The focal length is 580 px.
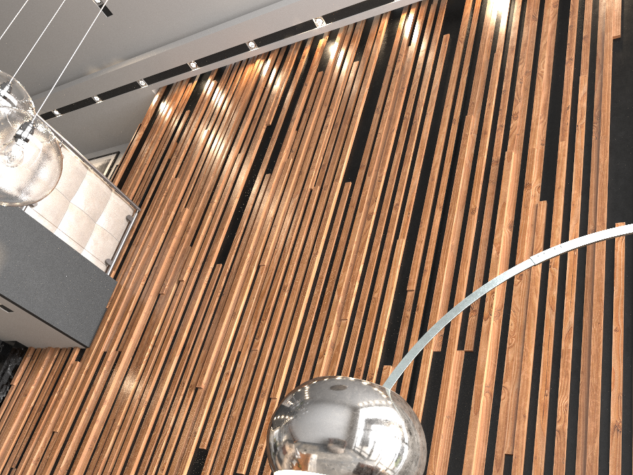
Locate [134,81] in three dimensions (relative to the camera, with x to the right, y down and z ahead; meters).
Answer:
(-1.94, -1.64, 6.52)

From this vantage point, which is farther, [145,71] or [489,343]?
[145,71]

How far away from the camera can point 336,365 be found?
3.21m

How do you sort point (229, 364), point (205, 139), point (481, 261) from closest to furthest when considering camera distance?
point (481, 261)
point (229, 364)
point (205, 139)

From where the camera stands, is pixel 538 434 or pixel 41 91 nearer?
pixel 538 434

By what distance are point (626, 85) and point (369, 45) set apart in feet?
7.14

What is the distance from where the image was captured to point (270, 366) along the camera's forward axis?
11.2ft

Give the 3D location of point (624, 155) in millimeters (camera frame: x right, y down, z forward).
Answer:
(1646, -427, 3190)

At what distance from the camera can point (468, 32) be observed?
452 cm

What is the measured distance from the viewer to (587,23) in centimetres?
394

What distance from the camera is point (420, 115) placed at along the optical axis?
4.19 m

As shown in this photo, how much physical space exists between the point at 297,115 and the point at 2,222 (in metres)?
2.35

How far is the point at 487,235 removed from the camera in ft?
10.7

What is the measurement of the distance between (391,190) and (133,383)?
2189 millimetres

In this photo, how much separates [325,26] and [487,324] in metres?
3.46

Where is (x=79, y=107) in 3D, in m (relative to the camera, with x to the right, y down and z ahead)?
(-2.77, -1.49, 7.11)

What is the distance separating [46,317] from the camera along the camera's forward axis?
4179mm

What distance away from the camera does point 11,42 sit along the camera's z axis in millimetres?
6819

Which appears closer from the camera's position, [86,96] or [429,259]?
[429,259]

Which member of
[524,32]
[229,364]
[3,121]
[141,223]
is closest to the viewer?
[3,121]

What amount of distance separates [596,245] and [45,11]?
19.2 feet

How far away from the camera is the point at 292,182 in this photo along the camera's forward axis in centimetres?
442

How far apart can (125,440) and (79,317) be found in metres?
1.20
